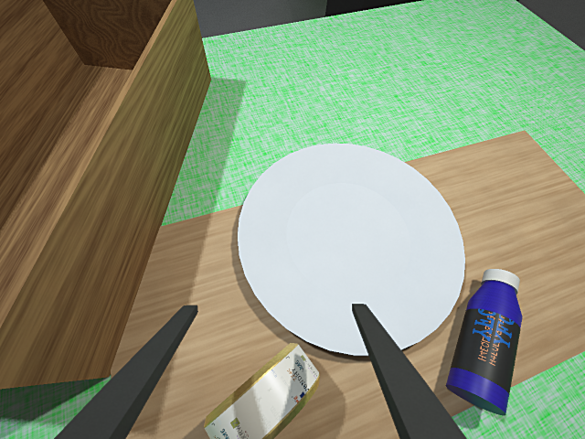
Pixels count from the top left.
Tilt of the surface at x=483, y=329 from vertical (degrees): 47
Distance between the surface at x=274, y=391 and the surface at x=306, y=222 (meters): 0.18
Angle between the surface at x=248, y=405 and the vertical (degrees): 80
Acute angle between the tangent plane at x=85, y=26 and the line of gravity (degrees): 0
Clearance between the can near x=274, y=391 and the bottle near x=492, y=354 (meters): 0.12
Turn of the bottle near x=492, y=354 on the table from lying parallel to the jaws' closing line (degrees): 59
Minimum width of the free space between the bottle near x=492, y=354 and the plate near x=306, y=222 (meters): 0.01
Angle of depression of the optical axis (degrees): 63
